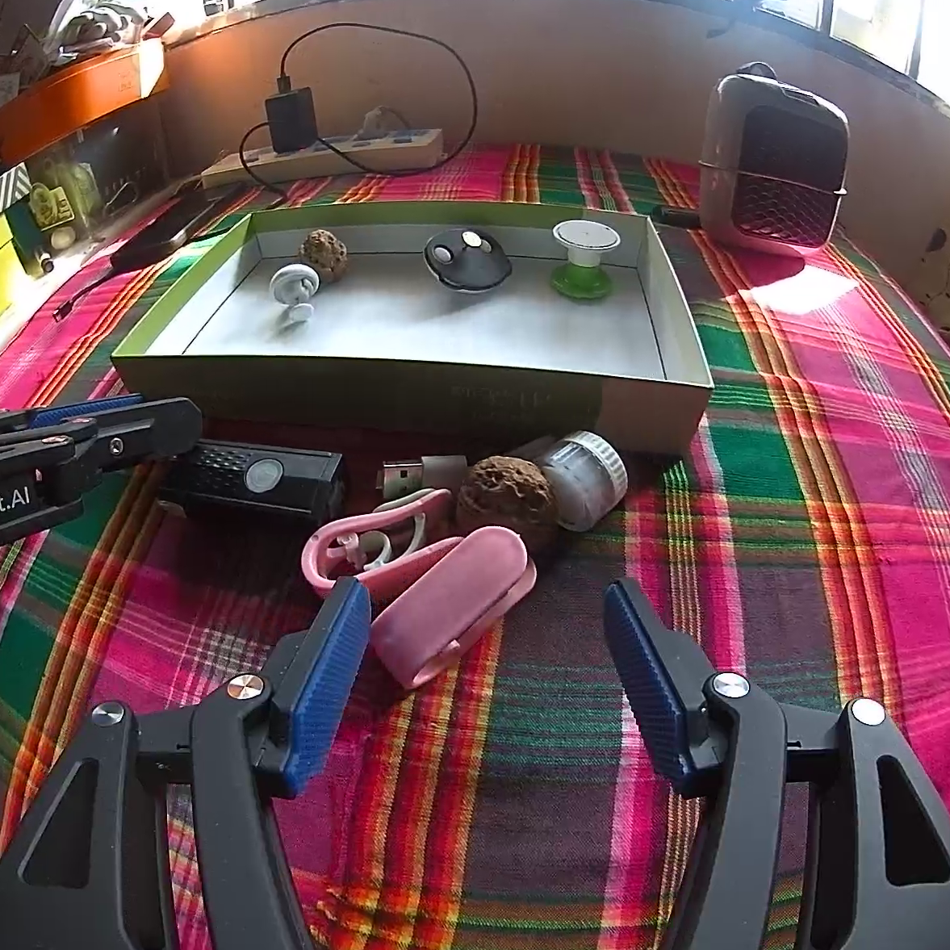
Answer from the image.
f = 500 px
- Taking the small heater at (775, 152) as the reference point, is the pink case at (483, 575) to the right or to the left in the picture?
- left
- Which way does the pink case at (483, 575) need to move relative to the camera to reach the small heater at (775, 152), farther or closer?
- farther
- To be placed on the pink case at (483, 575), does the small heater at (775, 152) have to go down or up in the frame?
- down
